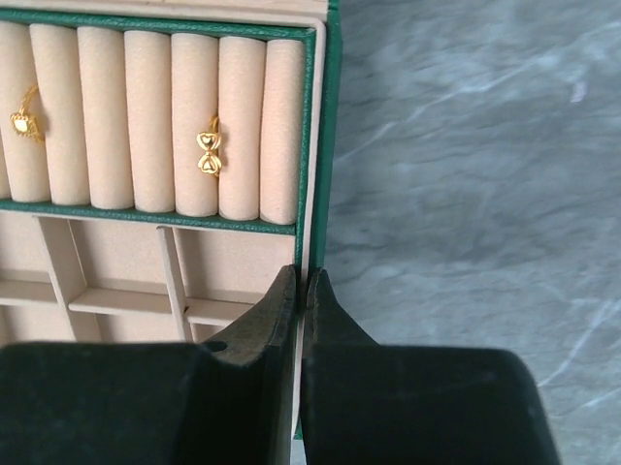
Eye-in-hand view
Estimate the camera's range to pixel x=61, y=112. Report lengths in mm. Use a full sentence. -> Looking through the camera, pixel x=61, y=112 is about 137 mm away.
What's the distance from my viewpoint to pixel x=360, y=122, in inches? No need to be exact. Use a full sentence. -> From the lens, pixel x=360, y=122 is about 7 in away.
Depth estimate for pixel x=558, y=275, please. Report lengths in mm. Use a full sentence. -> From the lens, pixel x=558, y=275 is about 196 mm away.
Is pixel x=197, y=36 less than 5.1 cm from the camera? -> No.
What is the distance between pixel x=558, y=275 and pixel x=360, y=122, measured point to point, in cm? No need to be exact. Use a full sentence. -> The segment joining pixel x=558, y=275 and pixel x=360, y=122 has a length of 13 cm.
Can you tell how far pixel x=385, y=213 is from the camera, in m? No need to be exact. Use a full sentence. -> The camera sees pixel x=385, y=213 at a depth of 0.19 m.
